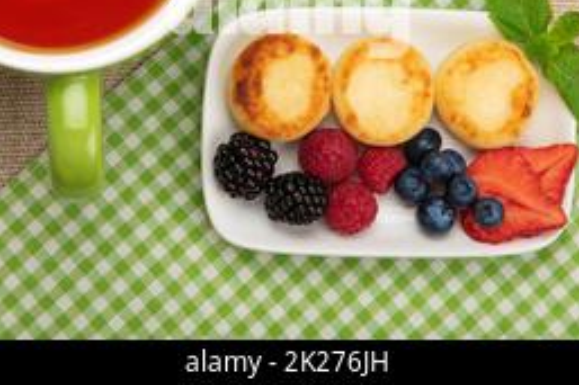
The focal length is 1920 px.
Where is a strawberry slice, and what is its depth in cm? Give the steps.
Pixel: (514, 224)
Endpoints: (465, 230), (564, 217)
Size in the image = sqrt((564 - 465)^2 + (230 - 217)^2) = 100 px
Real size: about 3.6 cm
Depth = focal length * real size / size in the image = 1920 * 3.6 / 100 = 69.1 cm
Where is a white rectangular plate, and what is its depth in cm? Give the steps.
Pixel: (390, 210)
Endpoints: (206, 129), (575, 138)
Size in the image = sqrt((575 - 206)^2 + (138 - 129)^2) = 369 px
Real size: about 13.3 cm
Depth = focal length * real size / size in the image = 1920 * 13.3 / 369 = 69.2 cm
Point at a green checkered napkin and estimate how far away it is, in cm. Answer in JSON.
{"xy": [278, 293], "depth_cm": 69.9}
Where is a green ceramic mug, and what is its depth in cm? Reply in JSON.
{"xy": [70, 61], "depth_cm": 59.8}
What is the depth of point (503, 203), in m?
0.68
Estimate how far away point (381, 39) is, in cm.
68.8
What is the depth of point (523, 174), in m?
0.68
